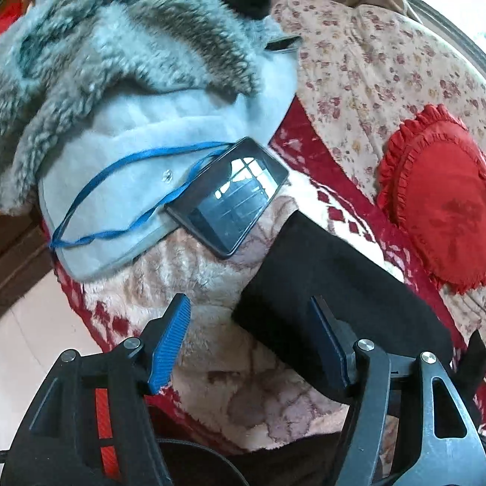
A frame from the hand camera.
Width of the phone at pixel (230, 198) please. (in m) 0.076m
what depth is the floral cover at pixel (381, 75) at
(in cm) 40.2cm
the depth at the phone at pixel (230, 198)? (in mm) 224mm
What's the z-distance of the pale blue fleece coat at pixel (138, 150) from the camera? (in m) 0.157m
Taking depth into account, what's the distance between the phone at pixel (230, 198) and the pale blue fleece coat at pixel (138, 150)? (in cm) 10.1cm
